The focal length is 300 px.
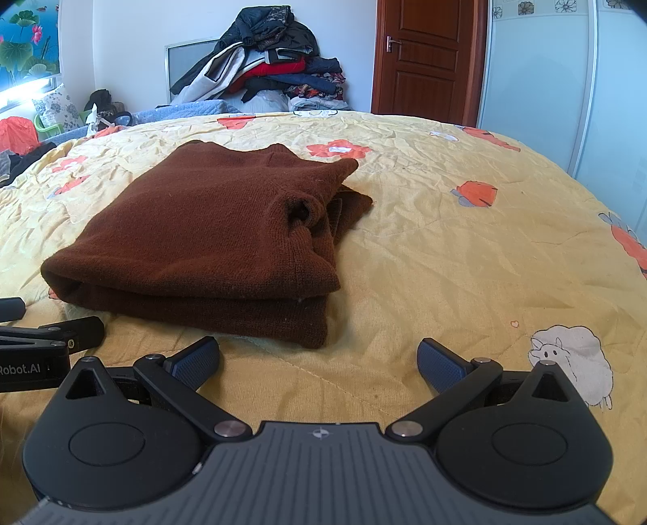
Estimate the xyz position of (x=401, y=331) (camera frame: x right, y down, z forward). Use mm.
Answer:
(44, 32, 152)

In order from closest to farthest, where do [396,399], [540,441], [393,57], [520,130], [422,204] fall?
1. [540,441]
2. [396,399]
3. [422,204]
4. [520,130]
5. [393,57]

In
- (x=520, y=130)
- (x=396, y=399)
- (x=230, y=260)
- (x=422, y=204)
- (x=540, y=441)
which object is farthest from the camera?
(x=520, y=130)

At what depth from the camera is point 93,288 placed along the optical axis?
15.1 centimetres

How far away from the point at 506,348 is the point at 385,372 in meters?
0.072

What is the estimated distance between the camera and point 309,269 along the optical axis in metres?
0.133

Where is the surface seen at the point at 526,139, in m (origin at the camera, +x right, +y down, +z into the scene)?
(0.793, -0.499, 0.866)

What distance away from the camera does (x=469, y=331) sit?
0.491ft

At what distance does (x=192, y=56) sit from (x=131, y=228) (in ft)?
8.610

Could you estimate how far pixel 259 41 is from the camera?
1.511m

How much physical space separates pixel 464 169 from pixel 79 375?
1.439 feet

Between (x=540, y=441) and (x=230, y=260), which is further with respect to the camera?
(x=230, y=260)

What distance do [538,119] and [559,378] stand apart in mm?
1157

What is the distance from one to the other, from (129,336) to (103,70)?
3.285 meters

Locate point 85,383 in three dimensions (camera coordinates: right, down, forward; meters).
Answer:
(-0.069, 0.033, 0.064)

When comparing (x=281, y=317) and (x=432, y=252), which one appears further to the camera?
(x=432, y=252)

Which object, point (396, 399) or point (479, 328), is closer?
point (396, 399)

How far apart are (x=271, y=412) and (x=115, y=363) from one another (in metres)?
0.089

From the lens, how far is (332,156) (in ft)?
1.261

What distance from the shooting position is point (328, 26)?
1761mm

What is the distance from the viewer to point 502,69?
0.922 metres

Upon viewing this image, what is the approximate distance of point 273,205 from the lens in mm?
162

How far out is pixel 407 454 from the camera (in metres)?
0.048
